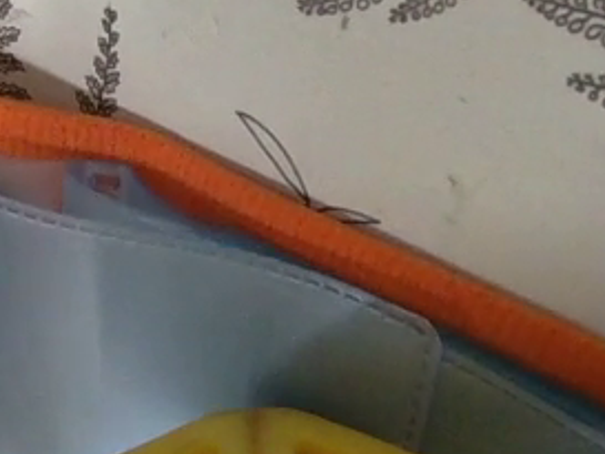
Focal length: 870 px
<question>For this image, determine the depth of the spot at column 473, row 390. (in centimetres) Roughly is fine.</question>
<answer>8</answer>
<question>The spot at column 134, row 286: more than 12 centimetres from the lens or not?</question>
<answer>No.</answer>
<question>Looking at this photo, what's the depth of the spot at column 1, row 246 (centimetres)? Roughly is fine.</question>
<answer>10</answer>
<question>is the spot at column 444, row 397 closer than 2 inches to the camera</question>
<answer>No.</answer>
